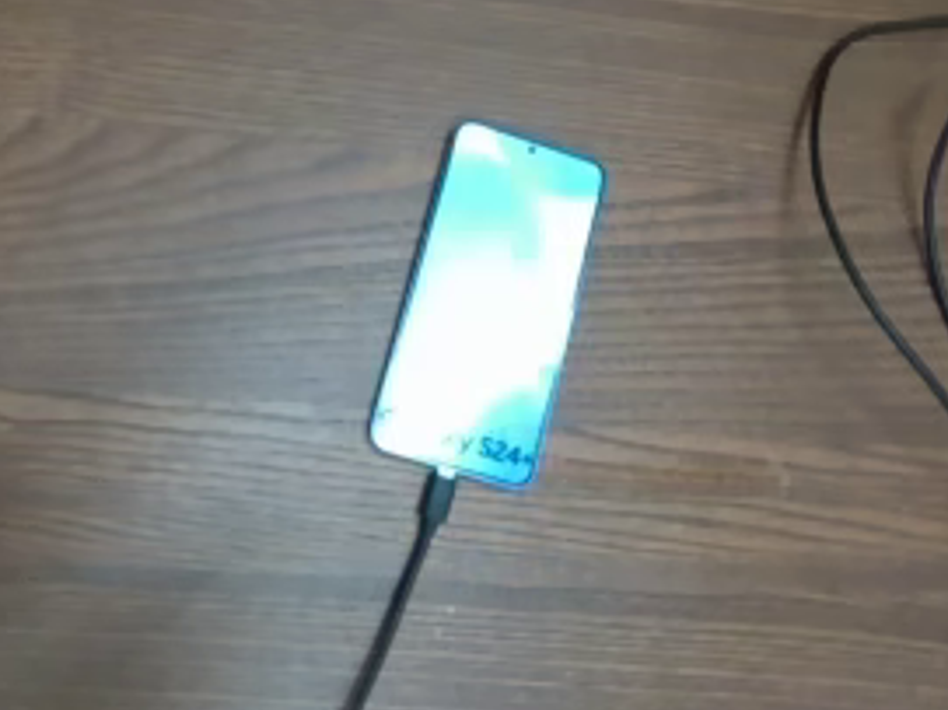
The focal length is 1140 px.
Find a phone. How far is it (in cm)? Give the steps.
Location: (470, 379)
Endpoints: (447, 467), (538, 144)
Apparent size = √((538 - 447)² + (467 - 144)²) = 336 px
Real size ≈ 15.5 cm
Distance from the camera = focal length × real size / apparent size = 1140 × 15.5 / 336 = 52.6 cm
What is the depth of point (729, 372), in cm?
53.5
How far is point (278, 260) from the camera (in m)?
0.509
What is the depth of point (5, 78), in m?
0.503
